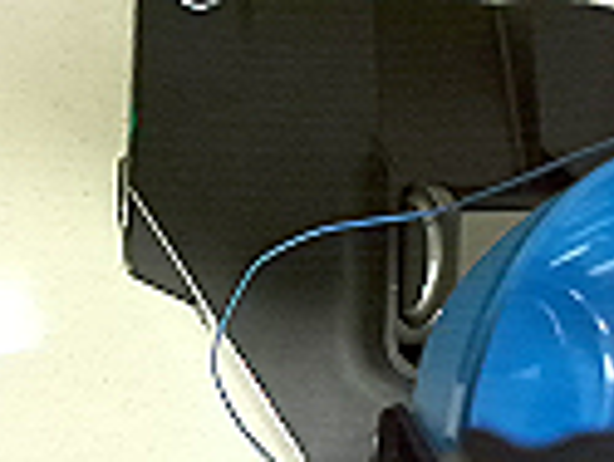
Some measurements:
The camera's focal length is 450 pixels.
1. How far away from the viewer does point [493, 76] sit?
50.8 cm, roughly.
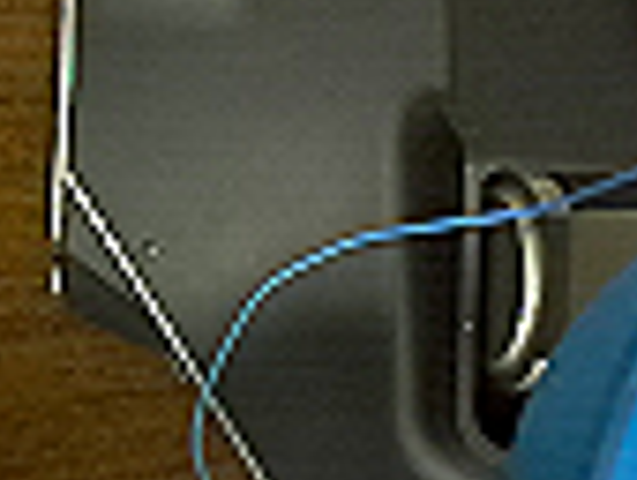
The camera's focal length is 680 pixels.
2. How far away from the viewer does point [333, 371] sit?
38.2 cm, roughly.
